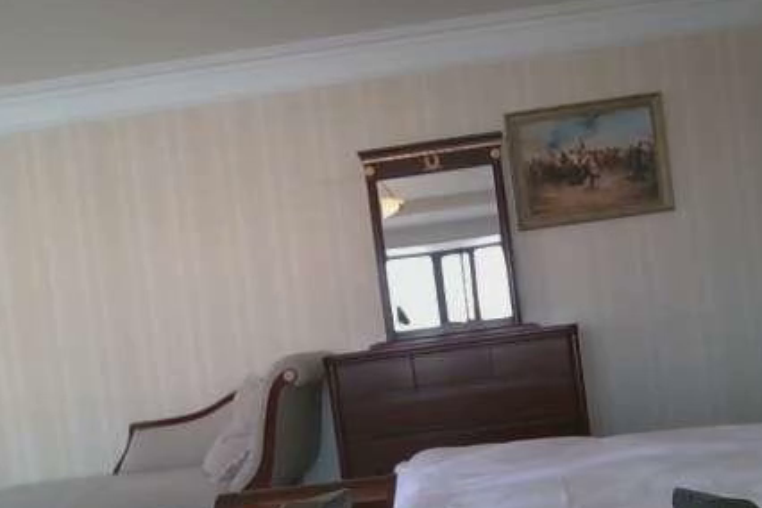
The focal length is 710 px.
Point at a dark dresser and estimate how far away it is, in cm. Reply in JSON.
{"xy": [505, 385], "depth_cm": 319.9}
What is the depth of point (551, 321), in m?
3.68
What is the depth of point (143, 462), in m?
3.61
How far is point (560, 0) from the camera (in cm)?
356.1
